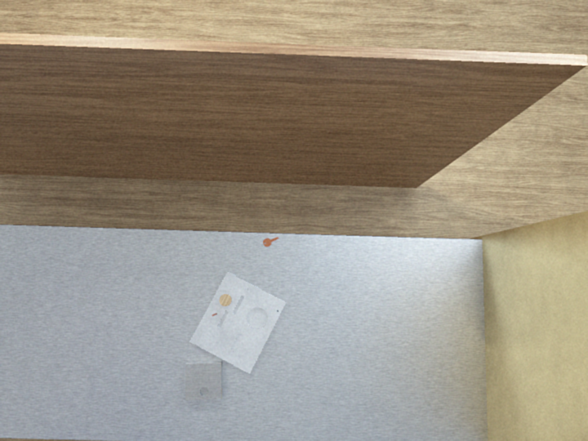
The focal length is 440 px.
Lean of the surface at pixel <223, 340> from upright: 90°
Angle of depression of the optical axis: 82°
